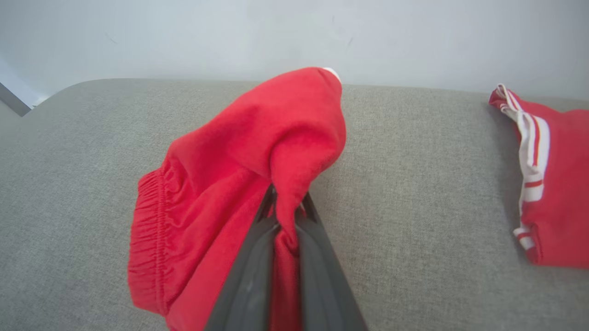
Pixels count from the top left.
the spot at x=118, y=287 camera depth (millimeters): 109
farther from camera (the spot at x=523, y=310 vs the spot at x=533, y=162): spot at x=533, y=162
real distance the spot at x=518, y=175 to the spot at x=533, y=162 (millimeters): 22
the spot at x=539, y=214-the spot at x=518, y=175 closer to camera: spot at x=539, y=214
